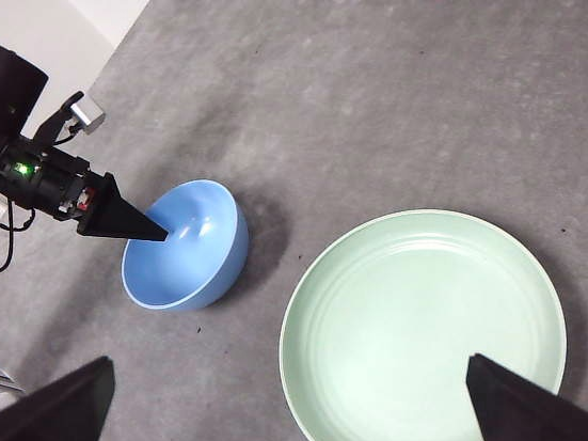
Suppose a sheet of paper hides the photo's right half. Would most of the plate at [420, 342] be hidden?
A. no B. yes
B. yes
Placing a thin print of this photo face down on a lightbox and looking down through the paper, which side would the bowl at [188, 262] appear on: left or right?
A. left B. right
B. right
